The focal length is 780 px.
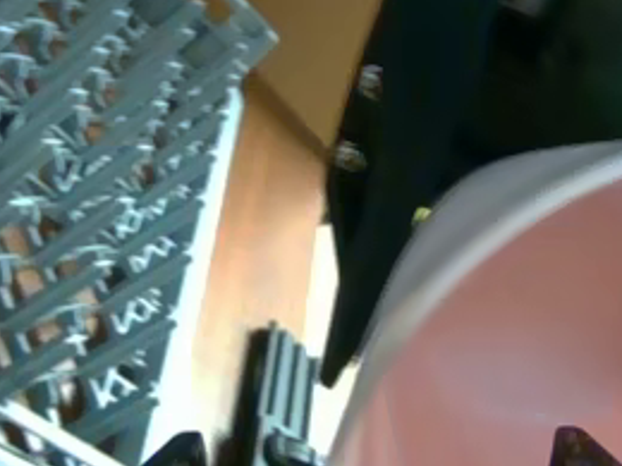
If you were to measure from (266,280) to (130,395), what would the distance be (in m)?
0.237

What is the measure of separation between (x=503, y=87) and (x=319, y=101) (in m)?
0.777

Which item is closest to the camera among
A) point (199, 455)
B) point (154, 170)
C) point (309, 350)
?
point (199, 455)

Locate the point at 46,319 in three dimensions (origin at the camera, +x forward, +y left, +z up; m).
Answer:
(0.475, 0.153, -0.050)

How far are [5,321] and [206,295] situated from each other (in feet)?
0.658

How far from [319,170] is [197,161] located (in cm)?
29.3

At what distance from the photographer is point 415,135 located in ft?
0.456

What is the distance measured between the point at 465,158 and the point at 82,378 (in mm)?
393

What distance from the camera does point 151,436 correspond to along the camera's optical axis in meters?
0.471

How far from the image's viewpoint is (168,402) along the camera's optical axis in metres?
0.498

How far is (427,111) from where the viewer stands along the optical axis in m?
0.139

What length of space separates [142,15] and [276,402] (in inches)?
13.75

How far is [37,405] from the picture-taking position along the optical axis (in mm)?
449

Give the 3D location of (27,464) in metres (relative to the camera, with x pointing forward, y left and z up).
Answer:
(0.371, 0.128, -0.105)

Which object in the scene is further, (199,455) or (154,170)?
(154,170)

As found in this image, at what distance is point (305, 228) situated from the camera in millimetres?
816

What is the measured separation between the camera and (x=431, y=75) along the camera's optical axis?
138 mm

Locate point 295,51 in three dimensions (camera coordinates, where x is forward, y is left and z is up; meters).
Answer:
(0.871, 0.016, 0.205)

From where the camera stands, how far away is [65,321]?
0.487 m

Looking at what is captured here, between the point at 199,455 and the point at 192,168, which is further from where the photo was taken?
the point at 192,168

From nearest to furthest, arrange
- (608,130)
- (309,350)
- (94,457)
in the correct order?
1. (608,130)
2. (94,457)
3. (309,350)

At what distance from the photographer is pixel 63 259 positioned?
0.510 metres
